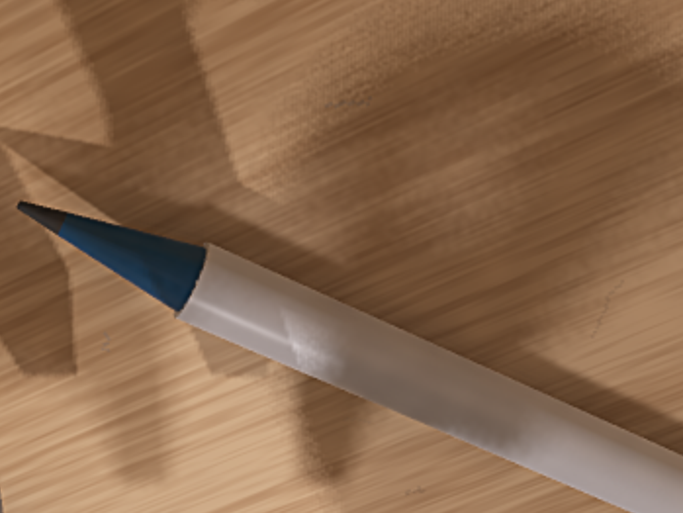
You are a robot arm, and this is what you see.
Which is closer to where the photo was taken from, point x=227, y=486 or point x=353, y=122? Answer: Point x=353, y=122.
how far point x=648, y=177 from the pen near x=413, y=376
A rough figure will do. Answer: 0.04 m.
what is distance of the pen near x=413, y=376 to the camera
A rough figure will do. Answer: 0.11 m.
